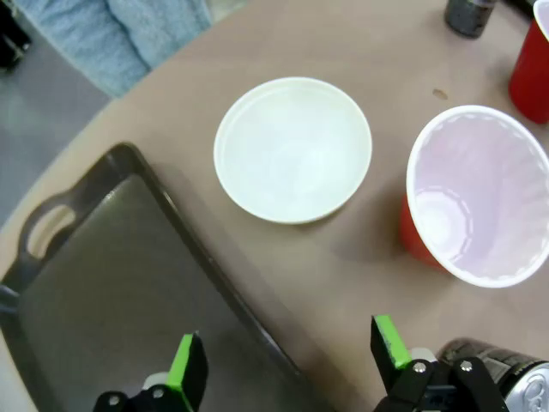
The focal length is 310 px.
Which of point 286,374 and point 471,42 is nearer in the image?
point 286,374

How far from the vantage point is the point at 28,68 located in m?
1.39

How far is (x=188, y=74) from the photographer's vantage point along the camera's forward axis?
0.955 feet

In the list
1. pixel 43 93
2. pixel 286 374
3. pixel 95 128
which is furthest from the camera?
pixel 43 93

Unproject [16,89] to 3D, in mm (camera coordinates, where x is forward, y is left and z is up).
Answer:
(1372, 1562, 765)

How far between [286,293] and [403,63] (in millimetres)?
261

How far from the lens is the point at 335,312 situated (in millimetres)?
237

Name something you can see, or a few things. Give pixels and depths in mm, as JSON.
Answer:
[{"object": "bowl", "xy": [292, 148], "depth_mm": 252}]

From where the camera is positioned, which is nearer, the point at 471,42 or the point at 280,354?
the point at 280,354

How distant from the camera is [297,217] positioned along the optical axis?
0.23 m

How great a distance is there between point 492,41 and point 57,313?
60.2 centimetres

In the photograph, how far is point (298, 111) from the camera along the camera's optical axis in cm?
24.9

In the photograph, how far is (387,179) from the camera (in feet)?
0.84

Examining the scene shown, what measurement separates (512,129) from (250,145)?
19.5 cm

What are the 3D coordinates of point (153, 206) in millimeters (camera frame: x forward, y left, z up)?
(249, 95, 5)

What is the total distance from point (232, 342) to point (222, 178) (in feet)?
0.40

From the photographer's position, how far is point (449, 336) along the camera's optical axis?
0.737 ft

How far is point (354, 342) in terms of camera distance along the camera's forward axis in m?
0.23
